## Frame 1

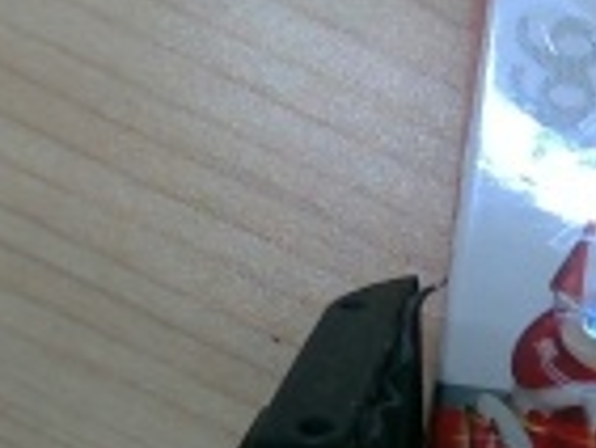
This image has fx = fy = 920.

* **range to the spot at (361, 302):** 3.6 inches
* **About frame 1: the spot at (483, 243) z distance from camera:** 3.3 inches
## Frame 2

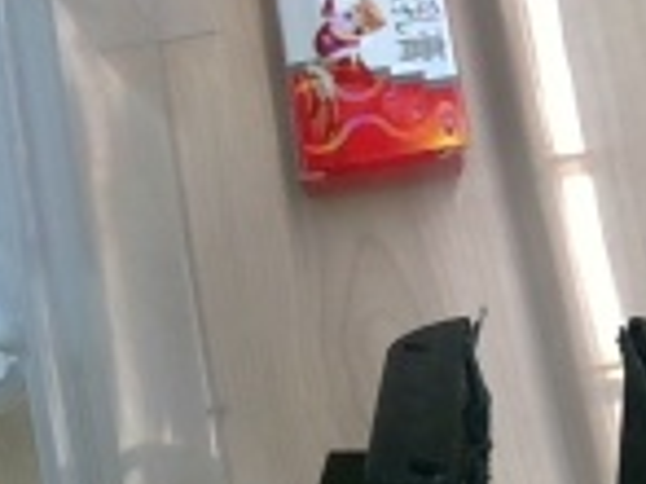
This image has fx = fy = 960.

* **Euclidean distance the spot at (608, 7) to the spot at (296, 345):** 4.9 inches
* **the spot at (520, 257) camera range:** 9.7 inches
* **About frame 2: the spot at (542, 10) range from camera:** 10.2 inches
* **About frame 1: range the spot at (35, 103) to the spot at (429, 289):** 2.2 inches
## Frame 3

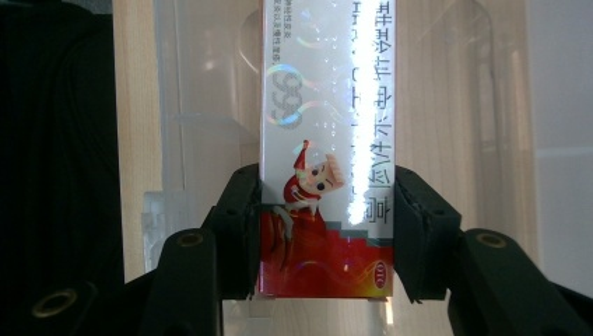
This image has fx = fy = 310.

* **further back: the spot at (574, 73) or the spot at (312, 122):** the spot at (574, 73)
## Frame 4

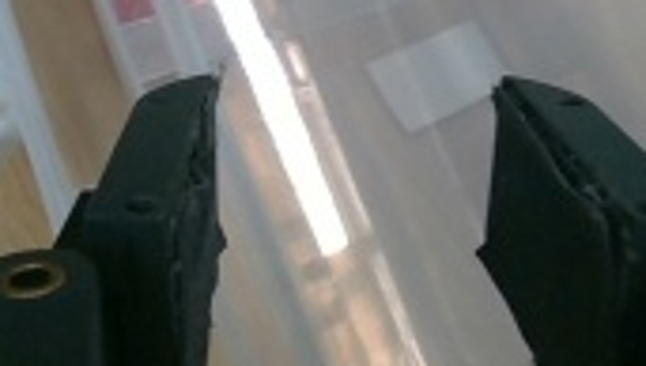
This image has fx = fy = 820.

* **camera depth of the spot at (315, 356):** 10.9 inches
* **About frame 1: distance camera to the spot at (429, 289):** 4.5 inches
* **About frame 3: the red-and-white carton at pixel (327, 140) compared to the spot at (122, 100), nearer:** the red-and-white carton at pixel (327, 140)
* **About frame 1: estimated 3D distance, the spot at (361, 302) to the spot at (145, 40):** 2.2 inches
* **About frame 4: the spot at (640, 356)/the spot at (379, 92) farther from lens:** the spot at (379, 92)
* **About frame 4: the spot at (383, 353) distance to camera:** 11.1 inches
